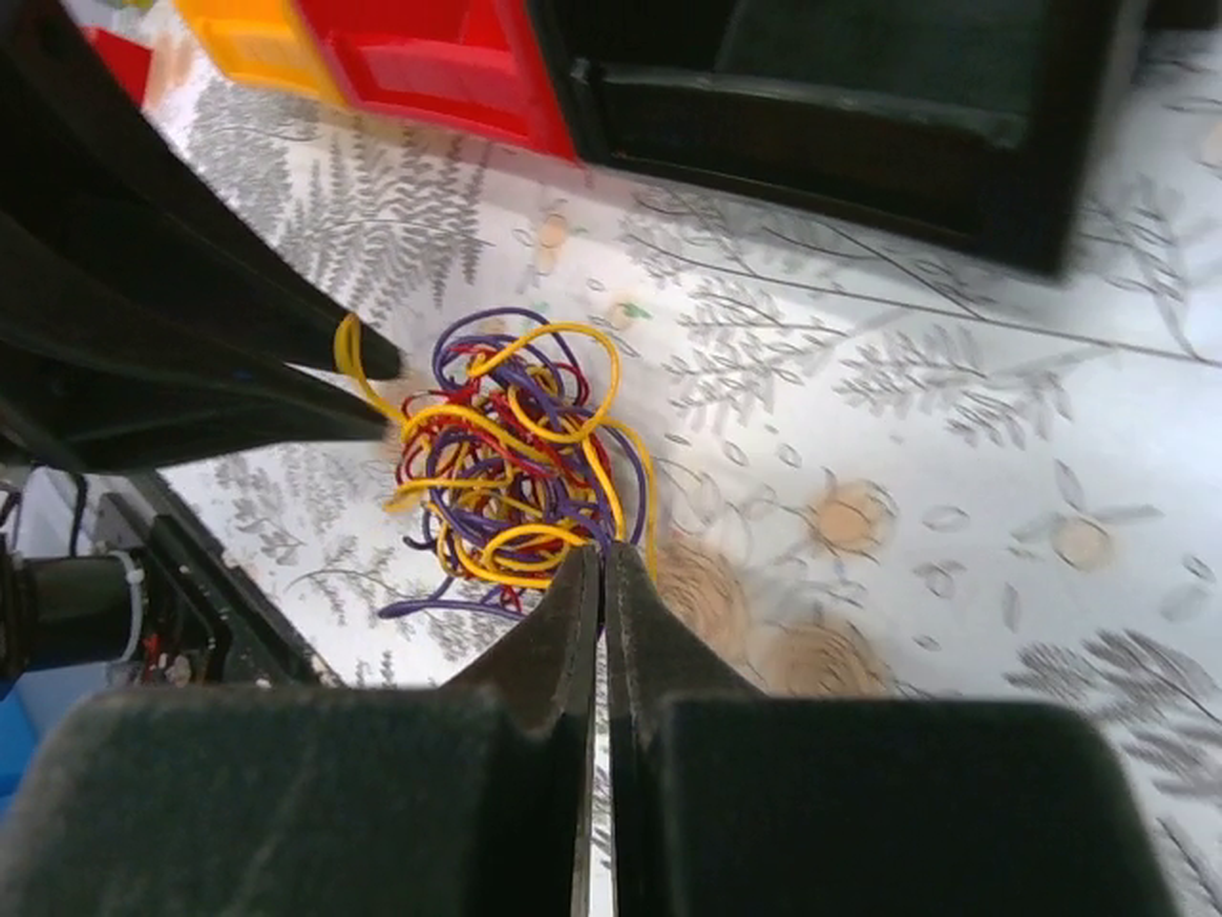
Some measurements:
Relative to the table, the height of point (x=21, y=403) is five inches.
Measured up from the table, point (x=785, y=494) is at zero inches.
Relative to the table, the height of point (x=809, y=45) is zero inches.
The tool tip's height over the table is two inches.
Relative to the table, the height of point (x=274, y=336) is three inches.
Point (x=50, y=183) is five inches above the table.
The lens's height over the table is seven inches.
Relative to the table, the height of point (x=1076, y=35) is two inches.
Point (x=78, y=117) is five inches above the table.
